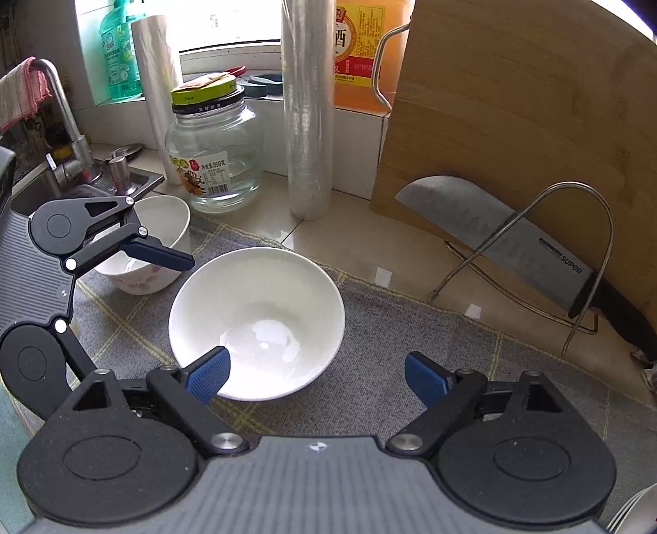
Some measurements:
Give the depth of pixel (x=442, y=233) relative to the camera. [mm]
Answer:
234 mm
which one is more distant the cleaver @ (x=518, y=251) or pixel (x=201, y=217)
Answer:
pixel (x=201, y=217)
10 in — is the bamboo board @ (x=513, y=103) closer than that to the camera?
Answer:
yes
